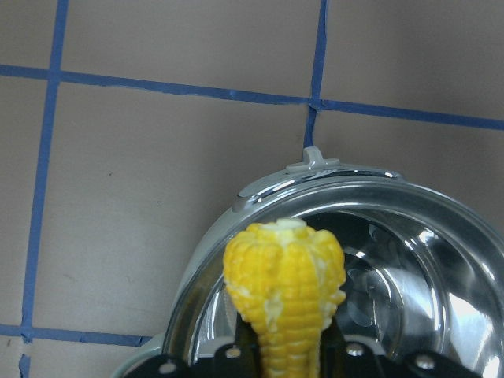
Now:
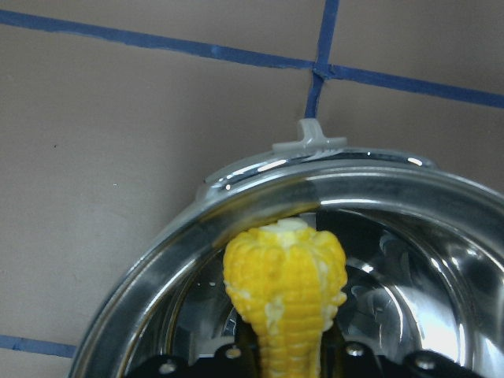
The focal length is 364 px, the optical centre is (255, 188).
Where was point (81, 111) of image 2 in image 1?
[130, 146]
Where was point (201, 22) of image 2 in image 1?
[220, 73]
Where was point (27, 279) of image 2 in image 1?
[89, 282]
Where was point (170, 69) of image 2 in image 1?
[198, 110]
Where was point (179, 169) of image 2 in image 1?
[208, 187]
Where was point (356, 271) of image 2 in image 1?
[351, 257]
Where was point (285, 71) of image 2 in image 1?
[287, 106]
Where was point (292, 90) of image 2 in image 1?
[293, 121]
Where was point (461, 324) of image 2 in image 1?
[433, 289]
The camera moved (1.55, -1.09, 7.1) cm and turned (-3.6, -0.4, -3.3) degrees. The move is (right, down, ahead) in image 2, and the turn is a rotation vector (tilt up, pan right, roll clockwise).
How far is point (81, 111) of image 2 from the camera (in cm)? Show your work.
Same point in image 1: (130, 146)
Lens distortion: small
Without the rotation = (130, 146) rotated by (3.6, 0.4, 3.3) degrees = (135, 116)
Disparity in x = 135 − 81 = 54 px
Pixels from centre = 135 − 255 = -120 px
Depth = (focal length × move right − pixels from centre × move ahead) ÷ disparity = (364 × 1.55 − (-120) × 7.1) ÷ 54 = (564.2 − (-852)) ÷ 54 = 1416.2 ÷ 54 = 26.2 cm
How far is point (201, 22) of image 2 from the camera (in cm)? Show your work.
Same point in image 1: (220, 73)
Lens distortion: small
Without the rotation = (220, 73) rotated by (3.6, 0.4, 3.3) degrees = (229, 46)
Disparity in x = 229 − 201 = 28 px
Pixels from centre = 229 − 255 = -26 px
Depth = (focal length × move right − pixels from centre × move ahead) ÷ disparity = (364 × 1.55 − (-26) × 7.1) ÷ 28 = (564.2 − (-184.6)) ÷ 28 = 748.8 ÷ 28 = 26.7 cm
